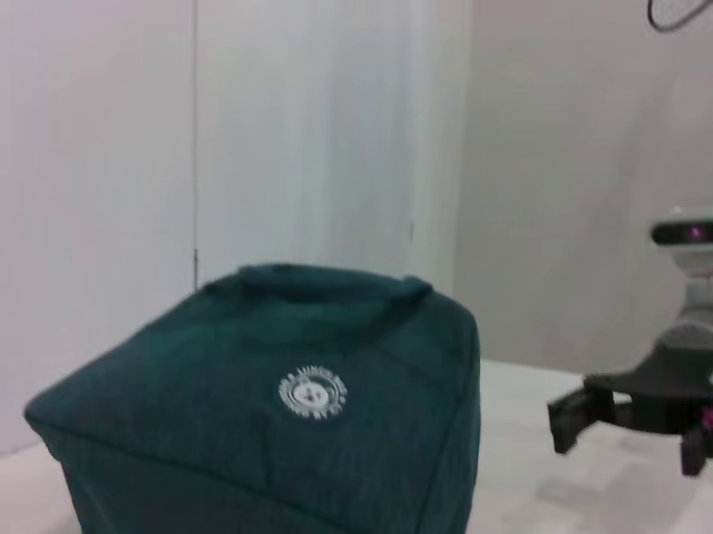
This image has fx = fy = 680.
Which lies at a shorter distance from the camera: the spot at (272, 197) or the spot at (594, 245)?
The spot at (272, 197)
Which lies at a shorter distance from the camera: the spot at (455, 46) or the spot at (172, 277)?
The spot at (172, 277)
Please estimate how far the spot at (455, 46) lies from the spot at (548, 320).
0.64 m
Has the spot at (548, 320) got more than 3 m of space between it and the camera?
No
What depth does the camera see the spot at (595, 240) at?
1.45 m
